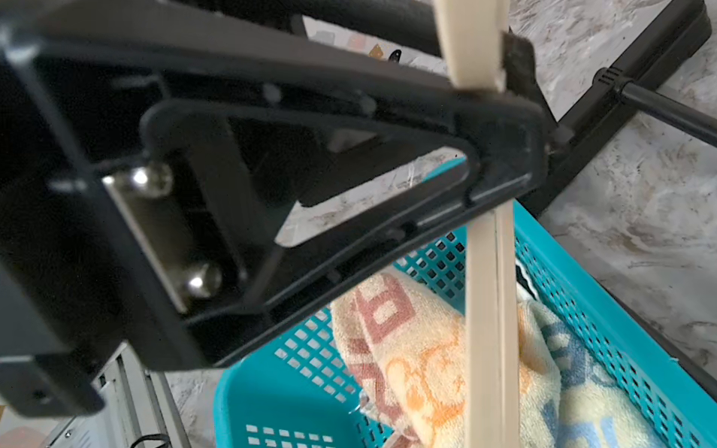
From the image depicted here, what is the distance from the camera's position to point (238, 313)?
108mm

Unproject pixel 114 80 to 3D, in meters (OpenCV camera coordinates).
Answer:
(-0.034, -0.020, 0.086)

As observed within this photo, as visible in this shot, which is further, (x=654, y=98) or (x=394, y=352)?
(x=654, y=98)

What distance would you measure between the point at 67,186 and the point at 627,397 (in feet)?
0.925

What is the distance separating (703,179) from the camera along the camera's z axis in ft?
1.142

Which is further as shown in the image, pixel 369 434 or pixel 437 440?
pixel 369 434

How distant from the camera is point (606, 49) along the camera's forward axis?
489 millimetres

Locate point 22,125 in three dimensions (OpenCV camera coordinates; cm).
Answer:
(-5.1, -1.5, 9.6)

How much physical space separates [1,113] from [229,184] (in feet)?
0.111

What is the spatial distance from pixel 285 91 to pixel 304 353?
0.366m

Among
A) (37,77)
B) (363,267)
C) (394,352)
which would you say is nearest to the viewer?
(37,77)

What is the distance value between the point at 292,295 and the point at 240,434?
32.4 centimetres

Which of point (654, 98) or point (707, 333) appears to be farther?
point (654, 98)

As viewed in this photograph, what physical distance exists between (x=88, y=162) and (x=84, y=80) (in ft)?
0.037

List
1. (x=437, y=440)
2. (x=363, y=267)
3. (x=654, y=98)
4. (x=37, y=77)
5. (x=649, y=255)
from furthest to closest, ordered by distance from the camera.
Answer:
(x=654, y=98), (x=649, y=255), (x=437, y=440), (x=363, y=267), (x=37, y=77)

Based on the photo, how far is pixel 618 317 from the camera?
238mm

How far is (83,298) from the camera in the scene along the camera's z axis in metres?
0.105

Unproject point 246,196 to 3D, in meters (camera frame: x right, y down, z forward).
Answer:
(-0.020, -0.005, 0.104)

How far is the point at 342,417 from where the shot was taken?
45.1cm

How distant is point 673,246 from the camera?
0.338m

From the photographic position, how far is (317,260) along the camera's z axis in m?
0.104

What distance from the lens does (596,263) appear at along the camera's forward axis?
374mm

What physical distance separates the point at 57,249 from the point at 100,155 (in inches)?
0.84
